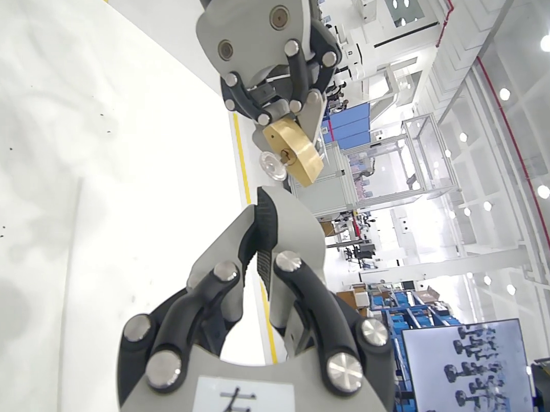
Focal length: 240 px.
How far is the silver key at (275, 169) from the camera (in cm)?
16.5
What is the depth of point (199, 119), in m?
0.531
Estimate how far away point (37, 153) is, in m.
0.241
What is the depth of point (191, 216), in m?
0.433
